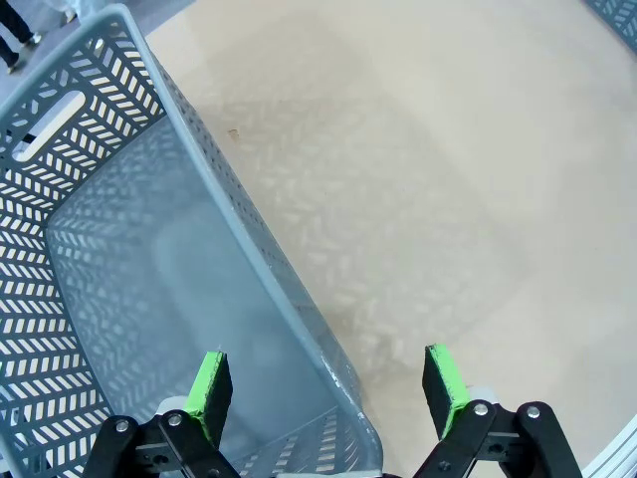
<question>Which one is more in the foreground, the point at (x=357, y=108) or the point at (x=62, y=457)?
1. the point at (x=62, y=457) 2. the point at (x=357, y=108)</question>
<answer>1</answer>
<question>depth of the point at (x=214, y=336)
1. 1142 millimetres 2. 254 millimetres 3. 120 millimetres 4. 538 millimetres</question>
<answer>2</answer>
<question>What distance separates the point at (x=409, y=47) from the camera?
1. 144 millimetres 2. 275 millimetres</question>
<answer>2</answer>
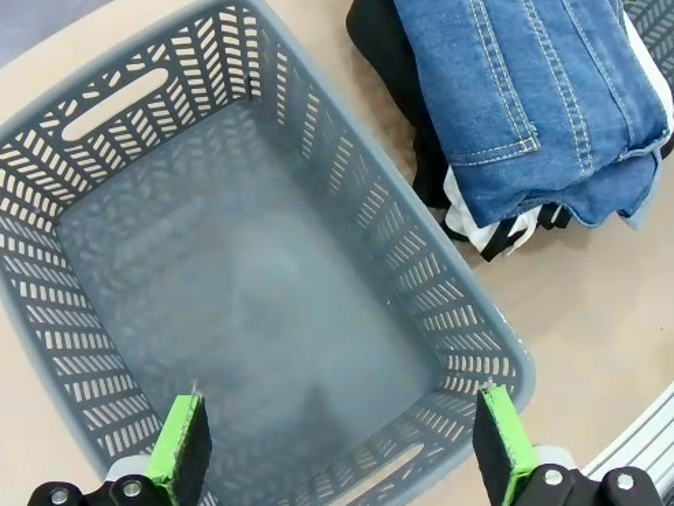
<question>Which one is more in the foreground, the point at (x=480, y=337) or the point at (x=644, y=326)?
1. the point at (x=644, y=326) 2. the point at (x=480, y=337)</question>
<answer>2</answer>
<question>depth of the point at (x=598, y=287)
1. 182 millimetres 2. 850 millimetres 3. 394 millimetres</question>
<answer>3</answer>
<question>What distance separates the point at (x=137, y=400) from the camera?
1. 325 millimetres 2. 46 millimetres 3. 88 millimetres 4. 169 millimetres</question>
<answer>1</answer>
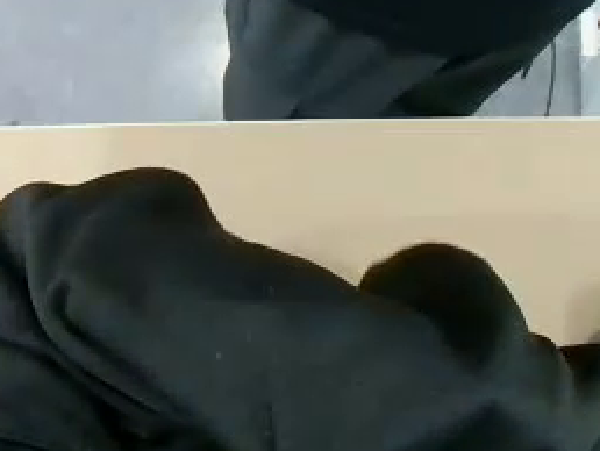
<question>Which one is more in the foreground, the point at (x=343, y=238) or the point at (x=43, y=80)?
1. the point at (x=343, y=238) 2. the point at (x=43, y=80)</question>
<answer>1</answer>
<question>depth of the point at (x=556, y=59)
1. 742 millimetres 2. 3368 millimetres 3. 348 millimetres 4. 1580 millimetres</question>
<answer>4</answer>
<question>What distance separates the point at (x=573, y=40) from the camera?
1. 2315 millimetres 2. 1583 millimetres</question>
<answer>2</answer>
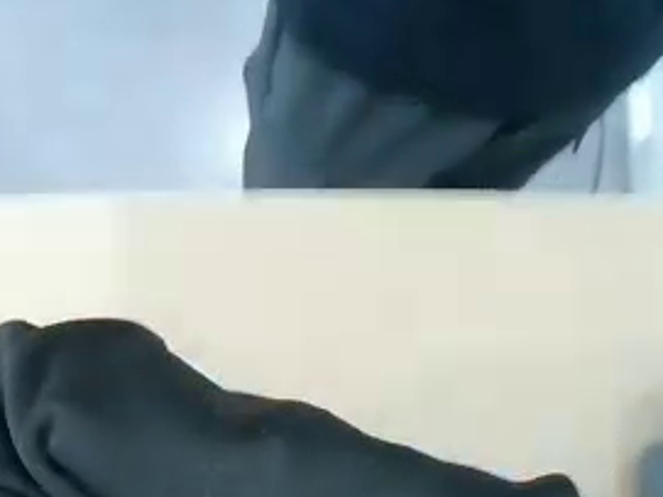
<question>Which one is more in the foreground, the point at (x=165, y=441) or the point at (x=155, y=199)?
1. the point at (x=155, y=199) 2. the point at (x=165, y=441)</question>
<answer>2</answer>
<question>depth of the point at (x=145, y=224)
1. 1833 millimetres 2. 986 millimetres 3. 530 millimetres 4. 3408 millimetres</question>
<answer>3</answer>
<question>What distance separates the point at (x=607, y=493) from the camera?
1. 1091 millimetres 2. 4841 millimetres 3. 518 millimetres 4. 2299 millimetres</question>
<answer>3</answer>
